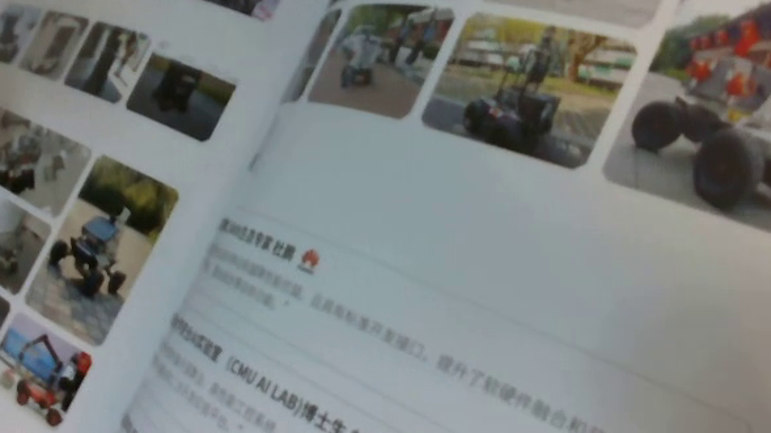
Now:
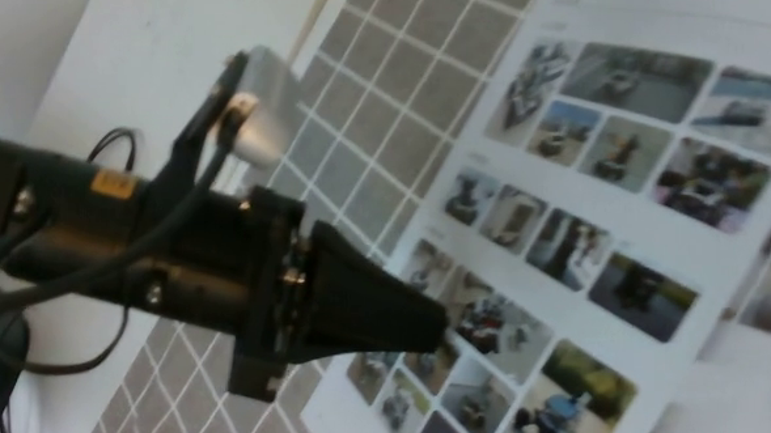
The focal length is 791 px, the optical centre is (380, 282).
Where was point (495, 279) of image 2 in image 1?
[33, 111]
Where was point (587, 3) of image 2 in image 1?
out of view
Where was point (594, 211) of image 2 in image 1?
[134, 17]
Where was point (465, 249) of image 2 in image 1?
[3, 88]
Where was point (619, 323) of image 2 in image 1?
[159, 128]
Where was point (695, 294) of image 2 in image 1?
[232, 87]
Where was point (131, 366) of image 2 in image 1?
out of view
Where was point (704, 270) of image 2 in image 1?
[240, 59]
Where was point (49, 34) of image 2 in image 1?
out of view
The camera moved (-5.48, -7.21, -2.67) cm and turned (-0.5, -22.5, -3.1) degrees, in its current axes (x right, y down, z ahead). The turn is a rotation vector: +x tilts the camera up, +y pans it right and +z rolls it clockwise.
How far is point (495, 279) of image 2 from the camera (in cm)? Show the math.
In image 1: (33, 111)
Lens distortion: small
Corrected for the turn = (33, 111) rotated by (0.5, 22.5, 3.1) degrees = (372, 109)
Shift in y = 109 − 279 = -170 px
Pixels from centre = 109 − 282 = -173 px
Depth = (focal length × move down − pixels from centre × move ahead) / shift = (791 × (-7.21) − (-173) × (-2.67)) / (-170) = (-5703.11 − 461.91) / (-170) = -6165.02 / (-170) = 36.3 cm
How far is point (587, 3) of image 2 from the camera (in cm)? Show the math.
In image 1: out of view, so can't triangulate
Estimated depth ≈ 38.3 cm
